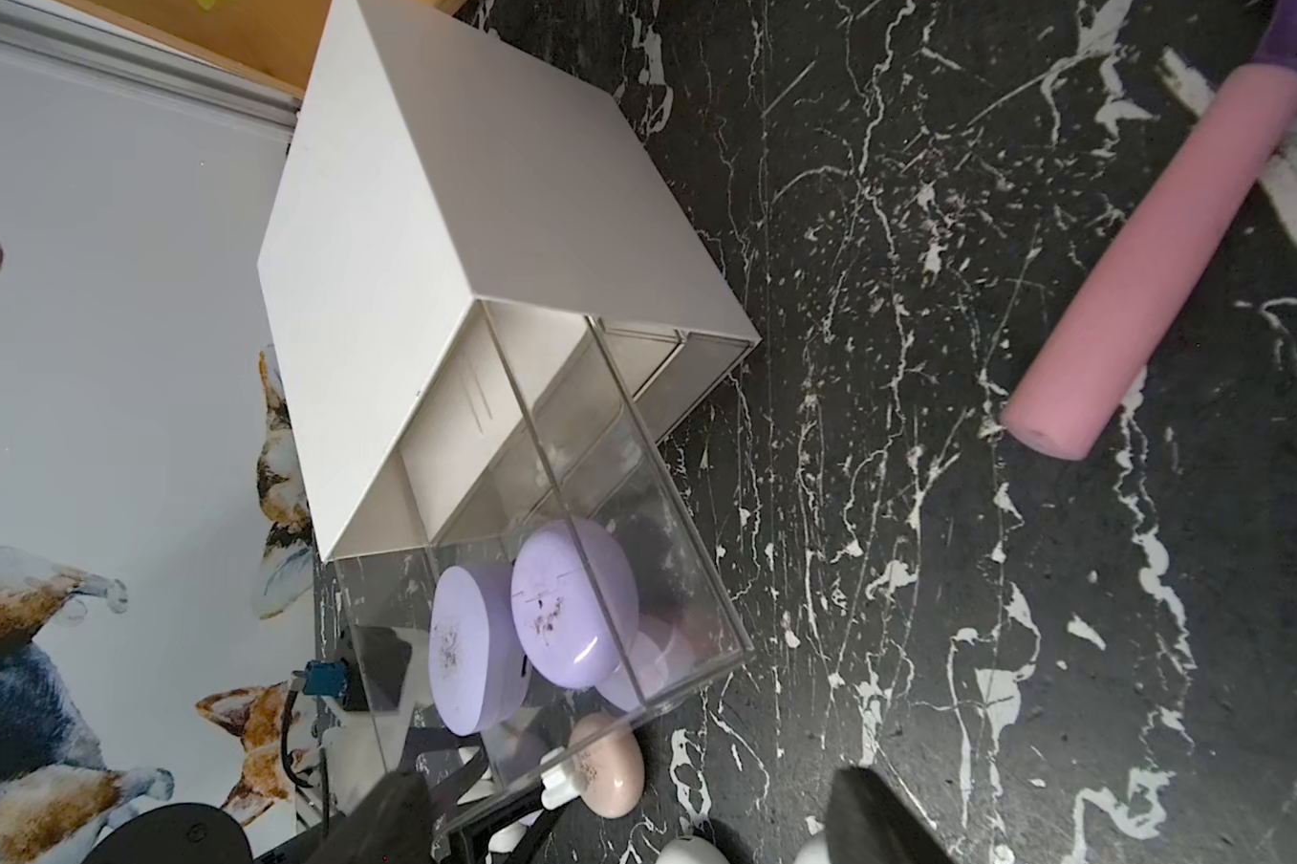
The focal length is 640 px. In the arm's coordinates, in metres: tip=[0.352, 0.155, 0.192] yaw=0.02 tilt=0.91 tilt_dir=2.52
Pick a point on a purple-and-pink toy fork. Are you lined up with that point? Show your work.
Purple-and-pink toy fork: pixel (1160, 270)
Spot straight below the gripper: (1007, 608)
Error right in the image ~ 0.044 m
Error up in the image ~ 0.096 m
Image right, in the arm's axes = (cos(yaw), sin(yaw)) = (cos(0.02), sin(0.02)) = (1.000, 0.020)
Image up, in the arm's axes = (-sin(yaw), cos(yaw)) = (-0.020, 1.000)
Move = error right * image right + error up * image up = 0.044 * (1.000, 0.020) + 0.096 * (-0.020, 1.000) = (0.042, 0.097) m
Target = tip + move = (0.352, 0.155) + (0.042, 0.097) = (0.394, 0.252) m
Distance to move = sqrt(0.042**2 + 0.097**2) = 0.106 m
Lined up (within 0.02 m)? 0.106 >= 0.02, so no
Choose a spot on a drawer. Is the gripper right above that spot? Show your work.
Drawer: pixel (476, 252)
Spot straight below the gripper: (1007, 608)
Error right in the image ~ -0.128 m
Error up in the image ~ 0.112 m
Image right, in the arm's axes = (cos(yaw), sin(yaw)) = (cos(0.02), sin(0.02)) = (1.000, 0.020)
Image up, in the arm's axes = (-sin(yaw), cos(yaw)) = (-0.020, 1.000)
Move = error right * image right + error up * image up = -0.128 * (1.000, 0.020) + 0.112 * (-0.020, 1.000) = (-0.130, 0.109) m
Target = tip + move = (0.352, 0.155) + (-0.130, 0.109) = (0.222, 0.264) m
Distance to move = sqrt((-0.130)**2 + 0.109**2) = 0.170 m
Lined up (within 0.02 m)? 0.170 >= 0.02, so no
